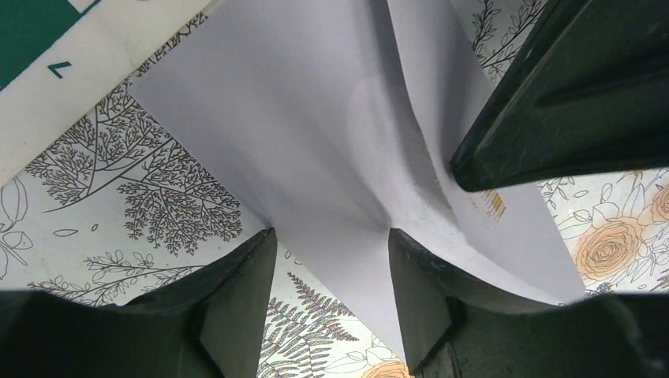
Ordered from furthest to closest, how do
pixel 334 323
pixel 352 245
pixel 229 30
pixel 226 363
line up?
1. pixel 334 323
2. pixel 352 245
3. pixel 229 30
4. pixel 226 363

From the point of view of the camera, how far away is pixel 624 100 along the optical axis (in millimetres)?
90

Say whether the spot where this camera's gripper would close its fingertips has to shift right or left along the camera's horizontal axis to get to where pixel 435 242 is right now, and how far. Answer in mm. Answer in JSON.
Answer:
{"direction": "right", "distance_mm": 50}

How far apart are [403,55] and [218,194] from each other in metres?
0.091

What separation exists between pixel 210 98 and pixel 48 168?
0.218 feet

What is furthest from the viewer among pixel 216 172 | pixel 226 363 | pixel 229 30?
pixel 216 172

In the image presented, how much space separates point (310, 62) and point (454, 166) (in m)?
0.063

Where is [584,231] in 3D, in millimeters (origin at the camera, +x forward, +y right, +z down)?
(179, 132, 21)

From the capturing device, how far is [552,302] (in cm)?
19.6

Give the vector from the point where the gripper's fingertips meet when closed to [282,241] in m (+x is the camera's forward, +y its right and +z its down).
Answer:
(0.004, -0.022, 0.003)

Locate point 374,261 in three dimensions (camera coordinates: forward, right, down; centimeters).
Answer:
(16.4, 1.8, 3.3)

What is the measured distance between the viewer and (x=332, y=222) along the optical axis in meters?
0.152

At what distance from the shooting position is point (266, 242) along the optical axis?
0.124 metres

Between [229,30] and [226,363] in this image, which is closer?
[226,363]

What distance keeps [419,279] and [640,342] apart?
0.063 metres

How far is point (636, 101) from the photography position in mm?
90

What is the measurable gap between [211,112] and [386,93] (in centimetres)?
6.7

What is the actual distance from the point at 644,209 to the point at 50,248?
0.285 metres

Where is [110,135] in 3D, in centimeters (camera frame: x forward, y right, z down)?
(12.3, -8.3, -2.1)

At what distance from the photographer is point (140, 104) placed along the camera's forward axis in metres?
0.120

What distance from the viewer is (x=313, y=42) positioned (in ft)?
0.395

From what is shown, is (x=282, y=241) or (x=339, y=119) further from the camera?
(x=282, y=241)

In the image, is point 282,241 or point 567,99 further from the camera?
point 282,241

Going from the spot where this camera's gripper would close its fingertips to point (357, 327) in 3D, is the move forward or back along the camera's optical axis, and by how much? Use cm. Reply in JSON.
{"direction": "forward", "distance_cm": 3.4}

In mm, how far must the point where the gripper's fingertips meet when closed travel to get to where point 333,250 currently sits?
12

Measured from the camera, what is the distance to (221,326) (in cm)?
7.7

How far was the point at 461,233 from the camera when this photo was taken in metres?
0.164
